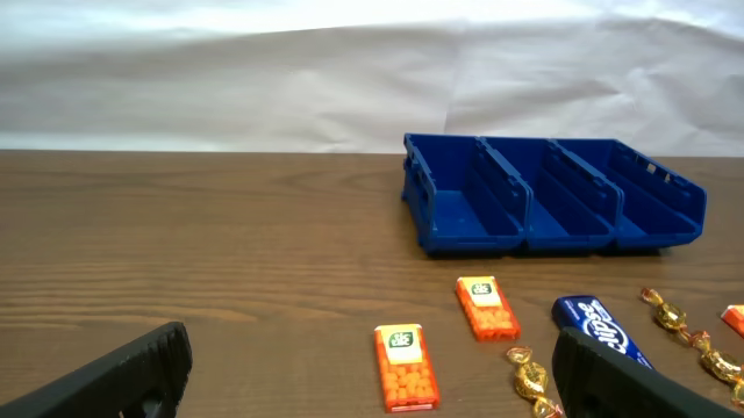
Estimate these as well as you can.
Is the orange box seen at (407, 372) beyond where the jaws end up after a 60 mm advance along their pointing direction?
yes
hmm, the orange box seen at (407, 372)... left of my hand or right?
right
